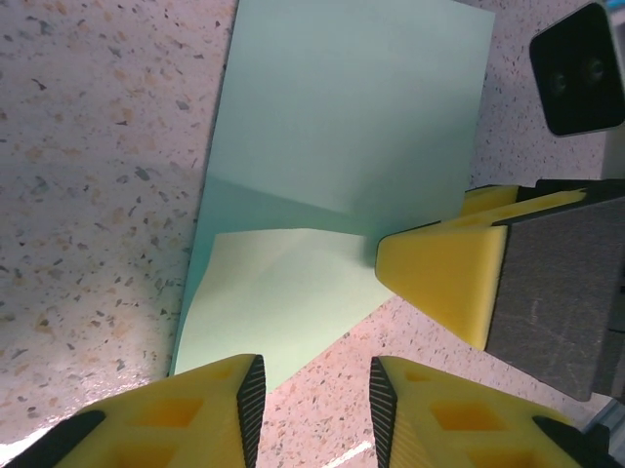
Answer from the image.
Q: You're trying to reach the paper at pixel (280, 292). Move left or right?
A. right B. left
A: B.
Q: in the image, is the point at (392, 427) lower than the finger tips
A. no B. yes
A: B.
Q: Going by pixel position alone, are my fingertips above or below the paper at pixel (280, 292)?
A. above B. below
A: B.
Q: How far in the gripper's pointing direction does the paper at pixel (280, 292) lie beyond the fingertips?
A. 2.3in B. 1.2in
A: A.
